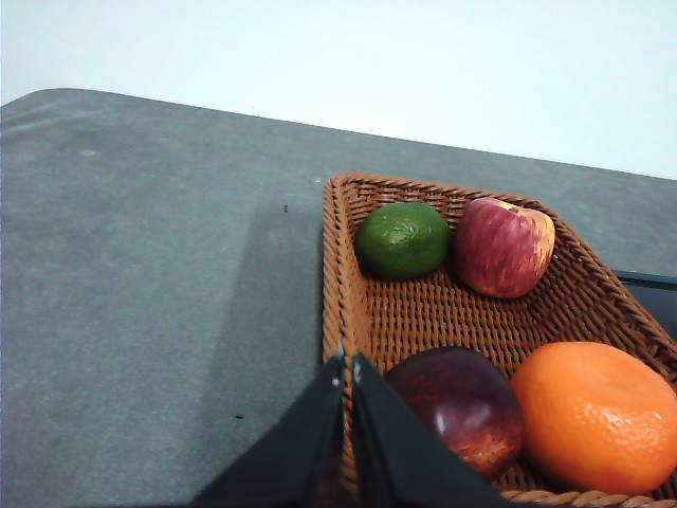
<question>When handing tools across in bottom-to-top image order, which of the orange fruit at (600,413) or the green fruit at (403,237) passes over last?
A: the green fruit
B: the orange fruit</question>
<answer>A</answer>
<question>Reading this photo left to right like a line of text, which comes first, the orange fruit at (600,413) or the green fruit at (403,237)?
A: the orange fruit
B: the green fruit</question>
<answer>B</answer>
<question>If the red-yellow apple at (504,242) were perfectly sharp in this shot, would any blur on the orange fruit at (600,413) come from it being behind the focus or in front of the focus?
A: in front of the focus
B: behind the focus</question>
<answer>A</answer>
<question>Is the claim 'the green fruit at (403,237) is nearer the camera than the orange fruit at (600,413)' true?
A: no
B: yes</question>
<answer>A</answer>
